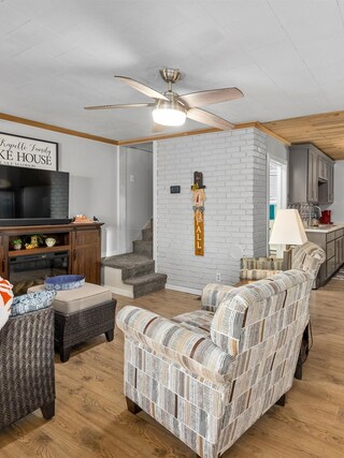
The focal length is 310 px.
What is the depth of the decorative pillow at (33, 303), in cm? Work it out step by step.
Edges: (10, 307), (55, 295)
True size ≈ 25.3 cm
Apparent size = √((55 - 10)² + (307 - 295)²) = 47 px
Distance from the camera = focal length · true size / apparent size = 310 · 25.3 / 47 = 166.9 cm
